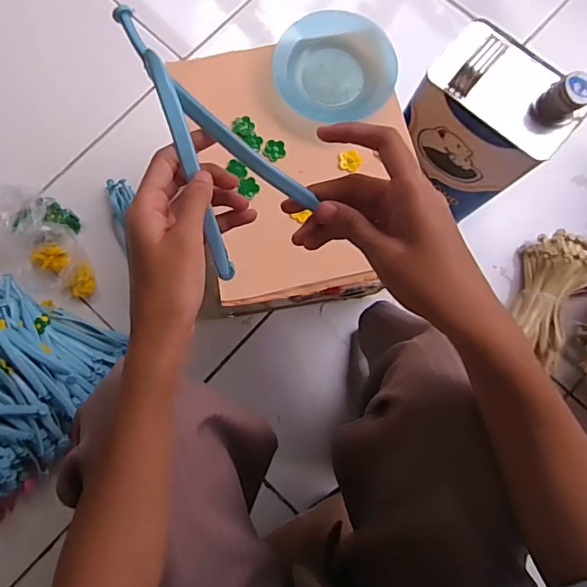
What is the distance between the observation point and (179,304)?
0.264 m

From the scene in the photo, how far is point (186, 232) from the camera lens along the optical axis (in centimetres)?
26.5

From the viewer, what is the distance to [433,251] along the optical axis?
0.262 meters

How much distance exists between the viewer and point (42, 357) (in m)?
0.594

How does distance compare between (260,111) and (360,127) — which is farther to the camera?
(260,111)

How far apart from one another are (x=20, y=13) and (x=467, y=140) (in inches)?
31.22

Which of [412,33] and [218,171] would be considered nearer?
[218,171]

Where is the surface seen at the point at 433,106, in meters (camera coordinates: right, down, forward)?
(0.162, -0.223, 0.587)

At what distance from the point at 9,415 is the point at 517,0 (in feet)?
7.035

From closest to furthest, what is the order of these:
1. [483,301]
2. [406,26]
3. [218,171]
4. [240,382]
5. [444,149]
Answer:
[483,301] → [218,171] → [444,149] → [240,382] → [406,26]

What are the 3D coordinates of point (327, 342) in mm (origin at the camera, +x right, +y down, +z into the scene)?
(46, 71, 722)

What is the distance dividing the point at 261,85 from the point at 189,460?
1.275 ft

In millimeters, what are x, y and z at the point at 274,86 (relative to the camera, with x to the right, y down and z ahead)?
(-23, -223, 511)

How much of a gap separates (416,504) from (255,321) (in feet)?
1.326

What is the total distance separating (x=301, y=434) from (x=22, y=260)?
0.466 metres

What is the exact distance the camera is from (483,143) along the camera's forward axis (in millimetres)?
578

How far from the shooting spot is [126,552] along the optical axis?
0.276 metres

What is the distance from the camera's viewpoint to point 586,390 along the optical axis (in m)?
0.732

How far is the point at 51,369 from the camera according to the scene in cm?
59.8

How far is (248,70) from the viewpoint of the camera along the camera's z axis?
510 mm

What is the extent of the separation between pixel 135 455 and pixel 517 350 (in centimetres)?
21.8

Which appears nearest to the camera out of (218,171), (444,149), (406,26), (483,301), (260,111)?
(483,301)

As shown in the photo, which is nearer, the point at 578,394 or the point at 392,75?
the point at 392,75
